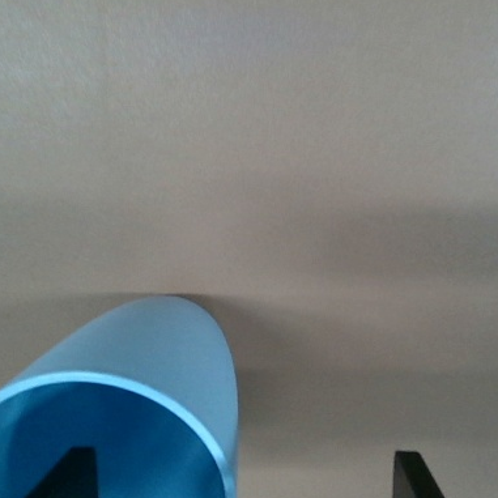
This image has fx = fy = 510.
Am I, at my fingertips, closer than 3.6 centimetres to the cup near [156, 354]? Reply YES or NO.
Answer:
NO.
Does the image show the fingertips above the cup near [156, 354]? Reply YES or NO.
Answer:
NO.
